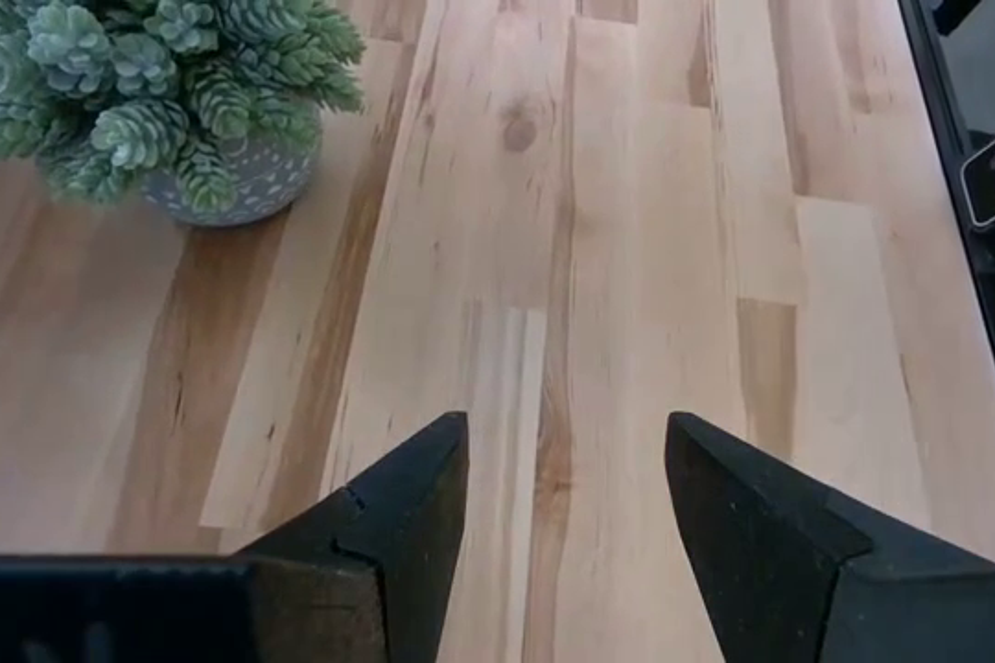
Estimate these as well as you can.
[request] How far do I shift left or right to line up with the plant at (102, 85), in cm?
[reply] 14.4 cm left
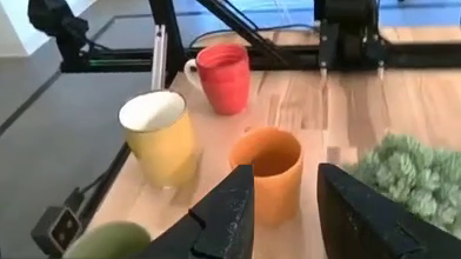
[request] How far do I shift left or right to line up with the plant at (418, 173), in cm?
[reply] 14.4 cm right
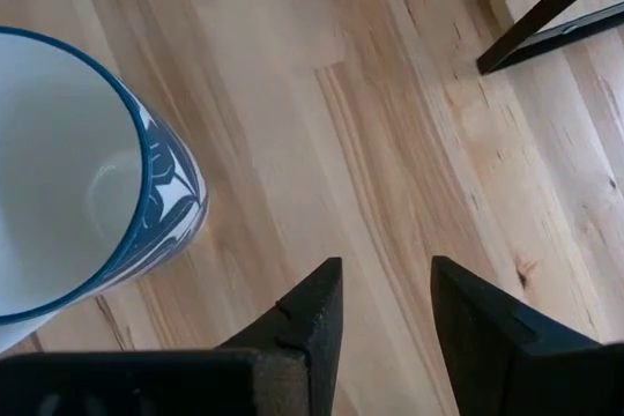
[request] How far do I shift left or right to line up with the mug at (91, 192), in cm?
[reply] 15.5 cm left
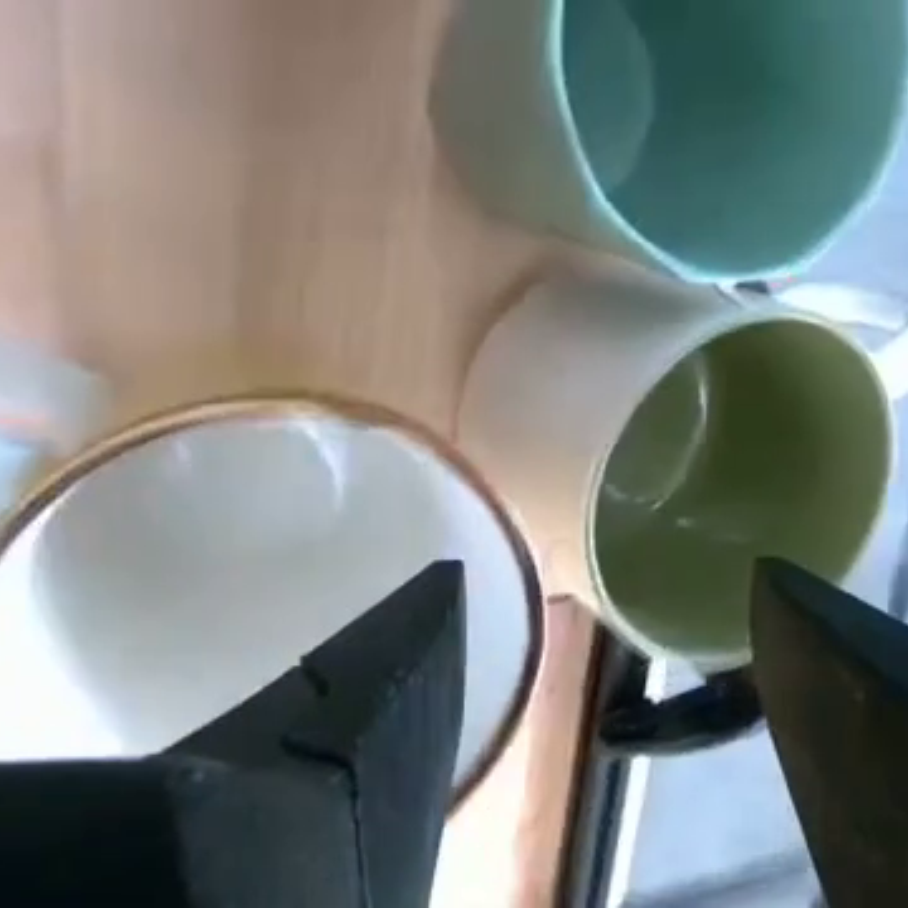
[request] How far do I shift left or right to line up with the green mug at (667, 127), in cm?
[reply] 2.7 cm right
